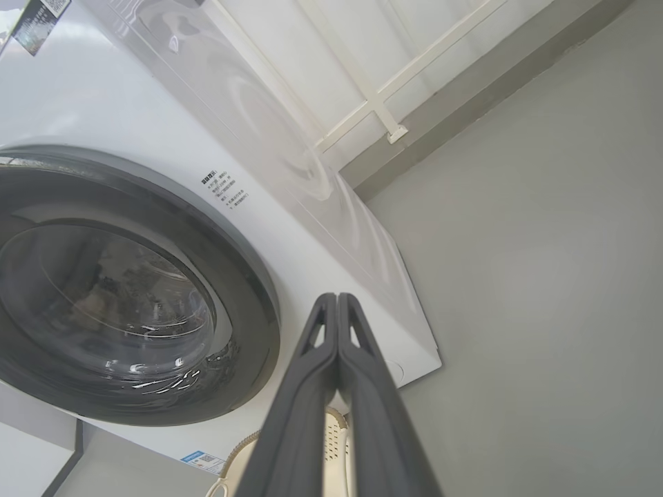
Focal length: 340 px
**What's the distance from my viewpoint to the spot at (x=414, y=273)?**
83.9 cm

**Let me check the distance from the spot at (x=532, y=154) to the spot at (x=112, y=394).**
103.8 cm

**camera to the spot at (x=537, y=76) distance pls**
108.1 cm

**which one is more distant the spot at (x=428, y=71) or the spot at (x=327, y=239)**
The spot at (x=428, y=71)

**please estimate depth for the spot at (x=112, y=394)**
53.9 cm

